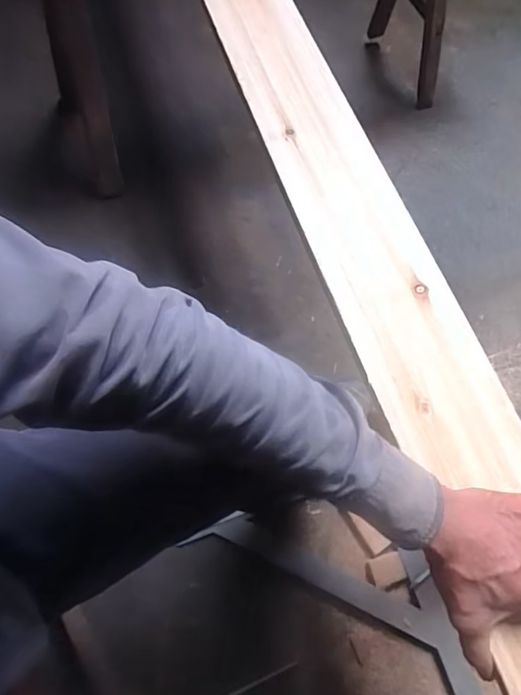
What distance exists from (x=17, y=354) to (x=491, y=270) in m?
1.14

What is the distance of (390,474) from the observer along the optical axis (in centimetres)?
33.4

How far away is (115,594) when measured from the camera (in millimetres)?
811

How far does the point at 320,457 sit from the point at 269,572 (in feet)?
1.96

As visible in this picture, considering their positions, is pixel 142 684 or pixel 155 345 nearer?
pixel 155 345

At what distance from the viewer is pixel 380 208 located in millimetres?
510

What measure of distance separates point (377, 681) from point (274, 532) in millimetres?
284

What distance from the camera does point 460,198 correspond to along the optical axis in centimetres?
117.9

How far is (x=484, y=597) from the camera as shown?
0.34 m

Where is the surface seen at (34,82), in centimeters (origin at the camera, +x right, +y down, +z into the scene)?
(-54.2, -66.8, 123.8)

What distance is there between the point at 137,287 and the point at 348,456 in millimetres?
178

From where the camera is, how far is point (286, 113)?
1.899 ft

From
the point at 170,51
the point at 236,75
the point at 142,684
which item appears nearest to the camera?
the point at 236,75

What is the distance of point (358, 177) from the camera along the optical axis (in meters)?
0.53

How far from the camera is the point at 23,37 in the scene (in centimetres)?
118.2

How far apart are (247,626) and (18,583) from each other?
48.0 cm

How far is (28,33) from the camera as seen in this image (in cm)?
117.2

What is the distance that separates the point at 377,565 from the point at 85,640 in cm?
47.0

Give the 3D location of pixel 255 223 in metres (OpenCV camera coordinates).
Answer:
(0.003, -0.307, 1.134)

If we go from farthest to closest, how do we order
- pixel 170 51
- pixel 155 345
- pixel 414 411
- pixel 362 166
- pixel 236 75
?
pixel 170 51 → pixel 236 75 → pixel 362 166 → pixel 414 411 → pixel 155 345

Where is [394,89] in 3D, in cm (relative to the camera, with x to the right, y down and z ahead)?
(42.1, -79.0, 132.9)

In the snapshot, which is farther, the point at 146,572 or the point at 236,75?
the point at 146,572

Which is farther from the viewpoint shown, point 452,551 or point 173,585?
point 173,585
